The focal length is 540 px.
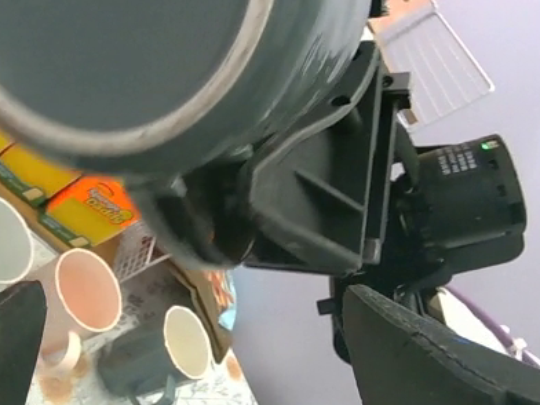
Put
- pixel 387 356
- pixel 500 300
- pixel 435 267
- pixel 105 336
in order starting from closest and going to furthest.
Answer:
pixel 387 356 → pixel 435 267 → pixel 105 336 → pixel 500 300

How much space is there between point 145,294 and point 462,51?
48.4 centimetres

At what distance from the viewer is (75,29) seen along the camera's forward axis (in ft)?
0.315

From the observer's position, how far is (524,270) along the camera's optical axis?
759mm

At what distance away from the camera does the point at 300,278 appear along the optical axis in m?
0.864

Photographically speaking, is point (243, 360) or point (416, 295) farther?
point (243, 360)

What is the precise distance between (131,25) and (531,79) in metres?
0.740

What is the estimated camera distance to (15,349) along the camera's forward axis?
119 mm

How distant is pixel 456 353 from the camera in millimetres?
97

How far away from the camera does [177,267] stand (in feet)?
2.189

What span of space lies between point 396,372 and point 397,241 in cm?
22.5

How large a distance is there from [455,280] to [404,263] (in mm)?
497

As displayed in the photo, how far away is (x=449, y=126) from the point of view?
76.8 centimetres

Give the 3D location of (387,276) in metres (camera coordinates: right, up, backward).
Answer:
(0.070, -0.045, -0.336)

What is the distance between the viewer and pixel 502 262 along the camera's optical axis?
32.6 centimetres

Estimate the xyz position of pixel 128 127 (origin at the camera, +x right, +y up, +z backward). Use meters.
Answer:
(-0.026, 0.014, -0.097)

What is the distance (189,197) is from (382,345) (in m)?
0.070

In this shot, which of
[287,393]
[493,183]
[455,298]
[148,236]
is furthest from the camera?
[287,393]

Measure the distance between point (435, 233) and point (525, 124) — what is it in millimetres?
506

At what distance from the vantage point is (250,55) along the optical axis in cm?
9.1

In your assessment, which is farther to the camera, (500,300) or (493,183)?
(500,300)

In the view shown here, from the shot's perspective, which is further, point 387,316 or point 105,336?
point 105,336

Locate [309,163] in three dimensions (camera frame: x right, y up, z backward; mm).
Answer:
(14, 14, -206)
